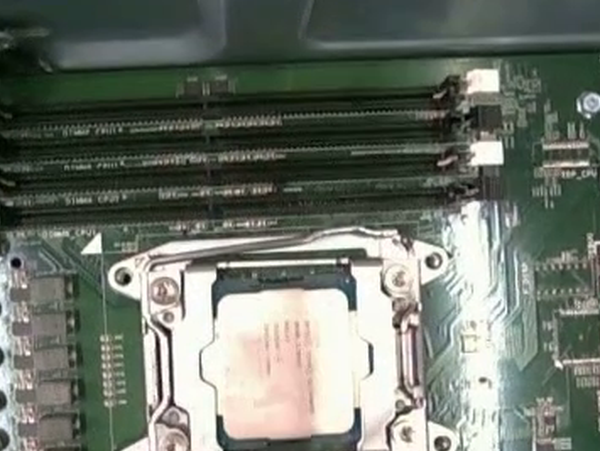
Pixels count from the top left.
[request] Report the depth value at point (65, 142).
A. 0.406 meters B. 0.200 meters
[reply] B. 0.200 meters
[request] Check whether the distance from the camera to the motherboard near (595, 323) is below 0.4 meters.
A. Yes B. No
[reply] A. Yes
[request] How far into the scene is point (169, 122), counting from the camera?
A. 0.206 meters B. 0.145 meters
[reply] A. 0.206 meters
